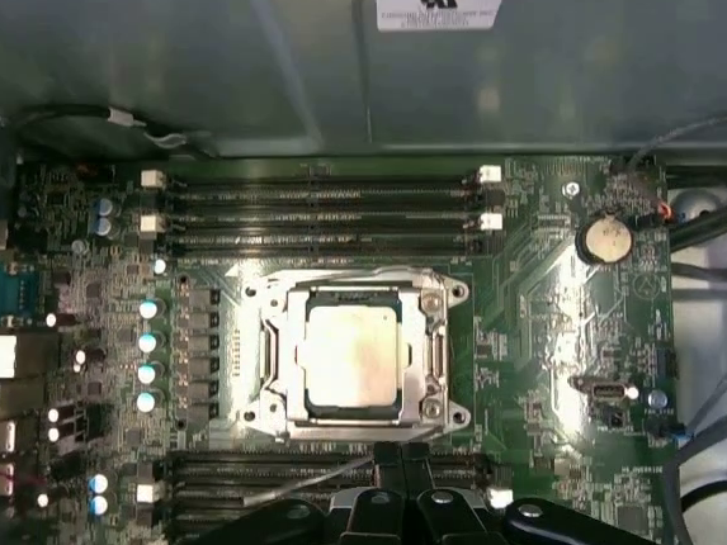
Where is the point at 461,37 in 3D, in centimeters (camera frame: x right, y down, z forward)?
(2.7, -6.4, 13.6)

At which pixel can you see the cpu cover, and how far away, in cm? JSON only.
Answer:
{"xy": [438, 365], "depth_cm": 21.9}

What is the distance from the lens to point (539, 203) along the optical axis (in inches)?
8.98

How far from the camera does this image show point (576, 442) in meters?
0.220

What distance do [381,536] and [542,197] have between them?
0.577ft

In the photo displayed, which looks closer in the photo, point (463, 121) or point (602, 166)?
point (463, 121)

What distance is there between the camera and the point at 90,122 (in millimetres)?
196

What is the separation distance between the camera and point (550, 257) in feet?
0.742

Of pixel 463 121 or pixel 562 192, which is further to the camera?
pixel 562 192

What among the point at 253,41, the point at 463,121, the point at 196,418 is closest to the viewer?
the point at 253,41

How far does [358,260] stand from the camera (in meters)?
0.229

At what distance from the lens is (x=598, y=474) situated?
0.219m

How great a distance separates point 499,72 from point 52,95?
154 millimetres

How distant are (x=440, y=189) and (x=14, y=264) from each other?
0.656 ft

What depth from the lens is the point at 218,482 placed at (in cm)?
22.3

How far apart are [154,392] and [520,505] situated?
0.172 metres

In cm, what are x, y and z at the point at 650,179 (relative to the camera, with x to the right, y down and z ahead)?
(13.1, -4.3, 22.6)

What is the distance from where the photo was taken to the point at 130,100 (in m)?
0.184
